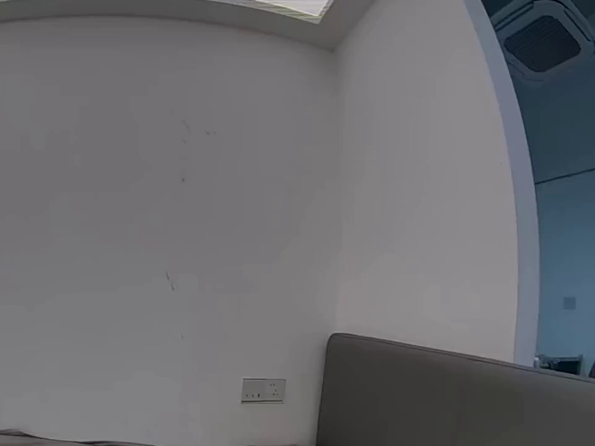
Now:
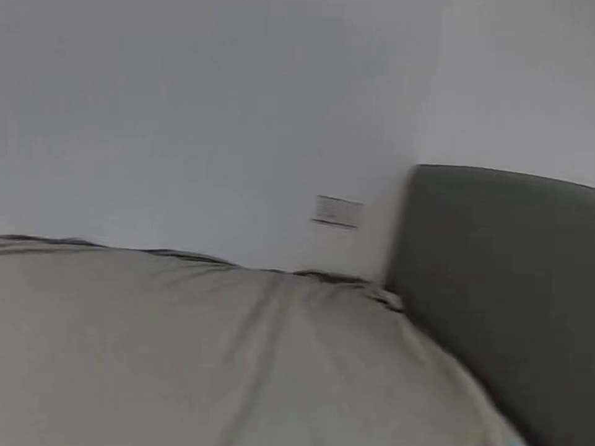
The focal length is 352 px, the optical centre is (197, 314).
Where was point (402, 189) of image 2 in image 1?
[320, 357]
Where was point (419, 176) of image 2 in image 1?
[333, 345]
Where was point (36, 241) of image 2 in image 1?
out of view
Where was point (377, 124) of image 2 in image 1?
[295, 301]
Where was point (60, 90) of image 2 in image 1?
out of view
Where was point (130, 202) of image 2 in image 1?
[67, 396]
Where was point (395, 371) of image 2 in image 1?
out of view
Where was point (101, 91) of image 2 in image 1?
[34, 287]
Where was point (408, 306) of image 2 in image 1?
out of view
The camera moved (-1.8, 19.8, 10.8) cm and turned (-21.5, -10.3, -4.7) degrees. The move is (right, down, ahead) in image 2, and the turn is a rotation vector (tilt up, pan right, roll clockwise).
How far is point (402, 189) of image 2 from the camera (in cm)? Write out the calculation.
In image 1: (320, 357)
Lens distortion: too large to triangulate
Depth ≈ 113.7 cm
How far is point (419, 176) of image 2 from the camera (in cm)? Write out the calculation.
In image 1: (333, 345)
Lens distortion: too large to triangulate
Depth ≈ 101.1 cm
